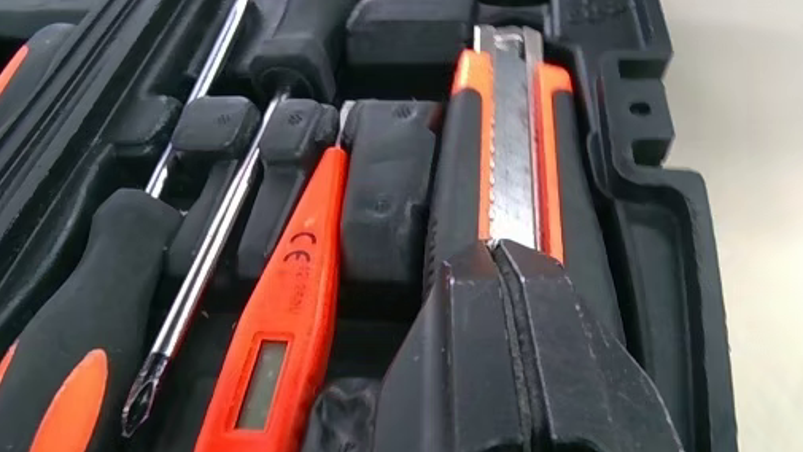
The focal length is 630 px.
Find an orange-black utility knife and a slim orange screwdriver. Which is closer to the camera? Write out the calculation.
Orange-black utility knife: pixel (509, 134), depth ≈ 13.9 cm
Slim orange screwdriver: pixel (259, 389), depth ≈ 10.9 cm
Comparison: 10.9 < 13.9
Closer to the camera: slim orange screwdriver
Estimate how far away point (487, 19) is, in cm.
18.0
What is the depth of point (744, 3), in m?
0.209
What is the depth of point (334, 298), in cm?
12.4
